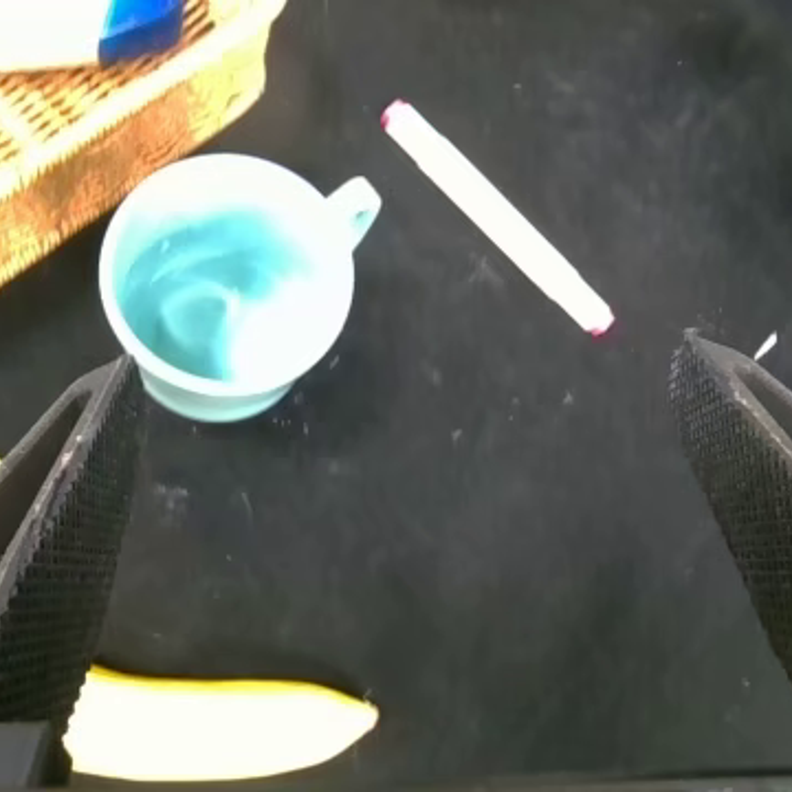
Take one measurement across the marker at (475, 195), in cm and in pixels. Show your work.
True size: about 15.8 cm
Edge pixels: (387, 107), (608, 328)
Size in pixels = sqrt((608 - 387)^2 + (328 - 107)^2) = 313 px
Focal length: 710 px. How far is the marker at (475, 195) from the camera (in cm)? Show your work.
Depth = focal length * true size / size in pixels = 710 * 15.8 / 313 = 35.8 cm
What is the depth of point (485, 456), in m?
0.33
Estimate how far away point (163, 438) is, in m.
0.30
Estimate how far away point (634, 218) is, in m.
0.38
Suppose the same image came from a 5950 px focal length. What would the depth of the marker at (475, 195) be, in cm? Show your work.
Depth = focal length * true size / size in pixels = 5950 * 15.8 / 313 = 300.4 cm
